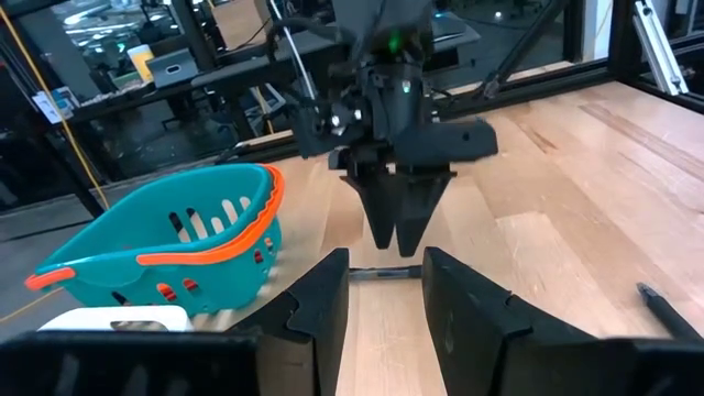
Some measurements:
> Say which is nearer to the lens: the point at (415, 361) or the point at (145, 156).
Looks like the point at (415, 361).
> Say which is nearer to the lens: the point at (219, 144) or the point at (537, 183).
Looks like the point at (537, 183).
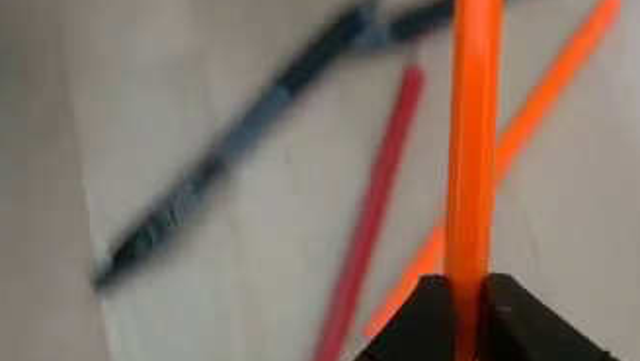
> Say which is nearer to the lens: the point at (568, 346) or the point at (24, 49).
Looks like the point at (568, 346).
